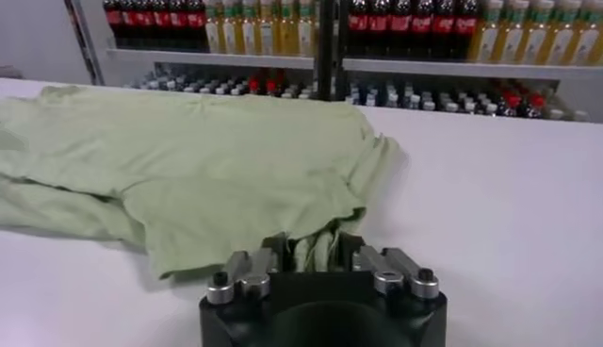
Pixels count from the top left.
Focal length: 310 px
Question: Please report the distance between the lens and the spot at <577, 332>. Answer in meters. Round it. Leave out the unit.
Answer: 0.17

